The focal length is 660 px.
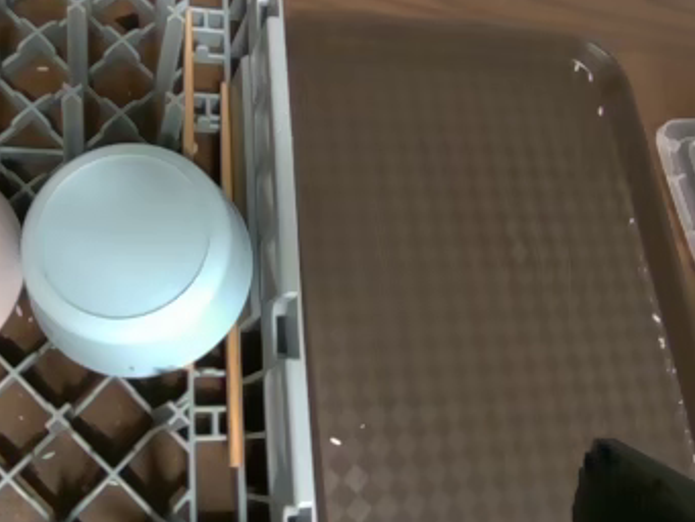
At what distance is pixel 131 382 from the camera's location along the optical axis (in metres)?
0.365

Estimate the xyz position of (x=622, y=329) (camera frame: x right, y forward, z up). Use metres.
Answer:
(0.192, 0.505, -0.048)

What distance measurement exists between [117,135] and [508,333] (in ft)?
0.950

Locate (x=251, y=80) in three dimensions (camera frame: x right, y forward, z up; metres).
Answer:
(-0.058, 0.388, 0.107)

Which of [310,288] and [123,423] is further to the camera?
[310,288]

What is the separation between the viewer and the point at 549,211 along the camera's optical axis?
513 mm

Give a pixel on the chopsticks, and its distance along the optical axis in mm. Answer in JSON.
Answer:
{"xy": [235, 402], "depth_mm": 372}

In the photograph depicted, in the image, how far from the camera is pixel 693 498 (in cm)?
8.1

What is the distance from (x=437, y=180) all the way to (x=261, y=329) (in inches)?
7.73

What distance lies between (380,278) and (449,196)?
85 millimetres

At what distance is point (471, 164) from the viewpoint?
1.640 feet

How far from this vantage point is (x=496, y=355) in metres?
0.462

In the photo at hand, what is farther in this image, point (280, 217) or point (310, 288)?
point (310, 288)

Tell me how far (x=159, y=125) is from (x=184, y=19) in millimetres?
72

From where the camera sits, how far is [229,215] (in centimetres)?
31.1

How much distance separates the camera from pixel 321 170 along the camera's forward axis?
45.2 centimetres

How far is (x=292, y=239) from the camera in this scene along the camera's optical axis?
1.072ft

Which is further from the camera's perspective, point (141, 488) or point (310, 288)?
point (310, 288)
